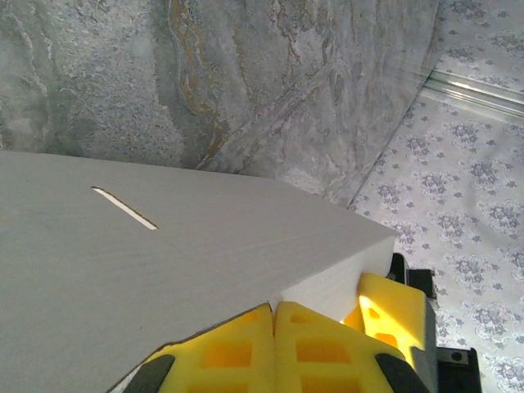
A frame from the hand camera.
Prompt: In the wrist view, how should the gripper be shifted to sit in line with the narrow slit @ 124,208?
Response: Left by 0.056 m, up by 0.015 m

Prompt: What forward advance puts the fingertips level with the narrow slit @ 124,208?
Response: 0.039 m

